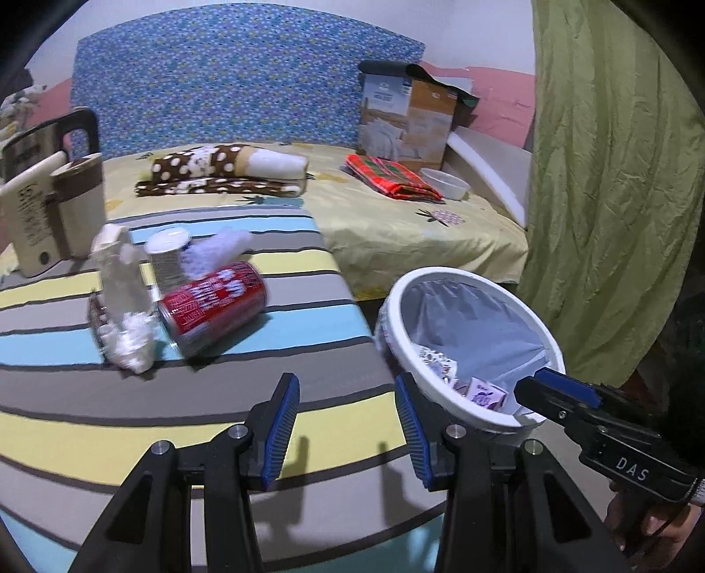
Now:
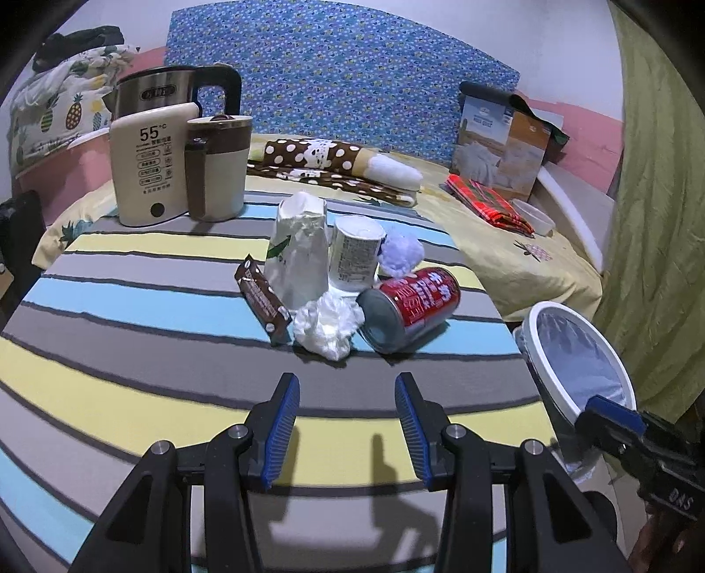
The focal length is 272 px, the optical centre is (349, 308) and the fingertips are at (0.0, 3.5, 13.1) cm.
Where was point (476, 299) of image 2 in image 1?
[315, 282]
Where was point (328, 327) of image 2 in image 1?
[125, 345]
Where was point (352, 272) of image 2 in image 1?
[169, 284]
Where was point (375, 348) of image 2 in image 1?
[182, 356]
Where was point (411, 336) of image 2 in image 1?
[199, 341]
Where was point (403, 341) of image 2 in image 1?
[190, 348]
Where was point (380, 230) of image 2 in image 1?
[183, 238]
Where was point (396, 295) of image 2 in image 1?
[170, 304]
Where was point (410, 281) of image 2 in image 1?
[195, 284]
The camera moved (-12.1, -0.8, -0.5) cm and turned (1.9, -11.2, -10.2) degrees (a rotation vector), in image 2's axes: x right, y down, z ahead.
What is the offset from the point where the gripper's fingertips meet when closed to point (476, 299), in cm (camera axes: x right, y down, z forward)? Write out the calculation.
In image 1: (315, 282)
Lens distortion: too large to triangulate
Estimated depth ≈ 29.9 cm
Right of the camera ≈ 15.1 cm
Down from the camera ≈ -1.2 cm
From the fingertips = (right, down, depth) − fingertips = (15.1, -1.2, 29.9) − (0.0, 3.5, 13.1) = (15.1, -4.7, 16.8) cm
Between the fingers? no
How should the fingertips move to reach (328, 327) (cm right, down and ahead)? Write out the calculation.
In image 1: (125, 345)
Lens distortion: too large to triangulate
Estimated depth ≈ 18.3 cm
Right of the camera = (x − centre x) × depth / focal length = (328 − 349) × 18.3 / 272 = -1.4 cm
Down from the camera = (y − centre y) × depth / focal length = (327 − 308) × 18.3 / 272 = 1.3 cm
From the fingertips = (right, down, depth) − fingertips = (-1.4, 1.3, 18.3) − (0.0, 3.5, 13.1) = (-1.4, -2.2, 5.2) cm
Between the fingers? no
